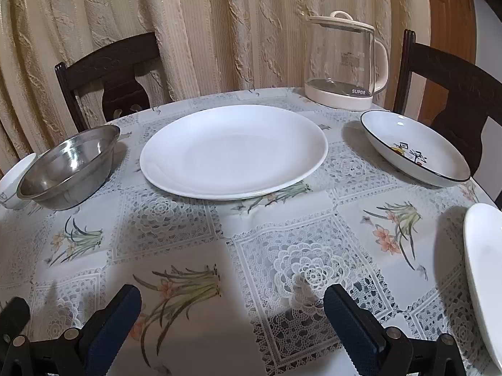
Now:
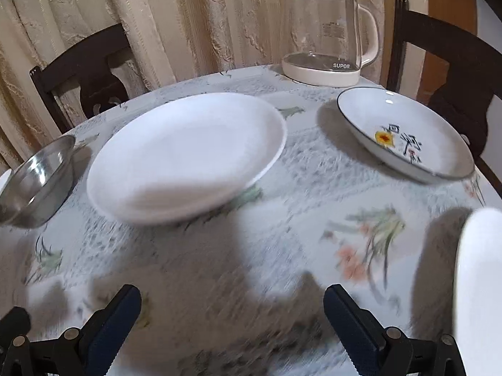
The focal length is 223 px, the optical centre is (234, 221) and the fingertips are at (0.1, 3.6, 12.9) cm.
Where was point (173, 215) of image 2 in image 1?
[236, 198]
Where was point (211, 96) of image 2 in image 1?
[253, 108]
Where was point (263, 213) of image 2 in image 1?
[314, 201]
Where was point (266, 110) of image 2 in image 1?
[306, 122]
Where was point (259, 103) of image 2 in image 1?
[299, 117]
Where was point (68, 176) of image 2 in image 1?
[109, 163]
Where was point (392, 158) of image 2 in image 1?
[407, 164]
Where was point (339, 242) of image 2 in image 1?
[375, 225]
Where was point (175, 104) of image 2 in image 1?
[218, 110]
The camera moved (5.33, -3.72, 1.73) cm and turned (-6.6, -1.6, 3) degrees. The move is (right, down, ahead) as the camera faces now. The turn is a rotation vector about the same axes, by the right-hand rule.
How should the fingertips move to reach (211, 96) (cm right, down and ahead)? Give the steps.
Match in image 1: (253, 108)
Lens distortion: too large to triangulate
Estimated depth ~ 25.0 cm
Right of the camera ~ -2.9 cm
Down from the camera ~ -15.9 cm
Offset = (right, down, depth) - fingertips = (-2.9, -15.9, 25.0) - (0.1, 3.6, 12.9) = (-3.0, -19.5, 12.1) cm
Between the fingers? no
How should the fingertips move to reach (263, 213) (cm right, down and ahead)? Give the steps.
Match in image 1: (314, 201)
Lens distortion: small
With the camera's turn undone = (314, 201) rotated by (6.6, 1.6, -3) degrees = (321, 170)
Shift in x = 321 - 263 = 58 px
Pixels from centre = 321 - 234 = 87 px
Depth = (focal length * move right - pixels from centre * move ahead) / shift = (223 * 5.33 - 87 * 1.73) / 58 = (1188.59 - 150.51) / 58 = 1038.08 / 58 = 17.9 cm
Right of the camera = (x - centre x) * depth / focal length = (263 - 234) * 17.9 / 223 = 2.3 cm
Down from the camera = (y - centre y) * depth / focal length = (213 - 221) * 17.9 / 223 = -0.6 cm
Offset = (right, down, depth) - fingertips = (2.3, -0.6, 17.9) - (0.1, 3.6, 12.9) = (2.2, -4.2, 5.0) cm
Between the fingers? no
